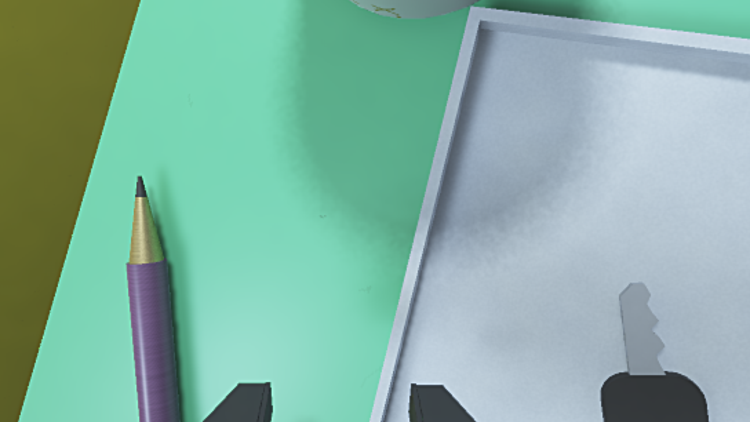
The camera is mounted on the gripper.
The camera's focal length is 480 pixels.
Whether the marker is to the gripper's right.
No
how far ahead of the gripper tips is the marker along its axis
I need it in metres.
0.038 m along the approach axis.
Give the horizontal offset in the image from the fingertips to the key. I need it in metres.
Close to 0.079 m to the right.
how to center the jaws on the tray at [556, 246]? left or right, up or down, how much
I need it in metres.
Approximately 0.058 m to the right and 0.031 m up.
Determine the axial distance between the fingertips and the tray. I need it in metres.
I'd say 0.024 m.
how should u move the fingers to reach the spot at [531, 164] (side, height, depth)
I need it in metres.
0.052 m to the right, 0.051 m up and 0.034 m forward to reach the spot at [531, 164].
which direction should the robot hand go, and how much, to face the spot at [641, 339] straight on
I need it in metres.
I'd say 0.077 m to the right and 0.013 m up.
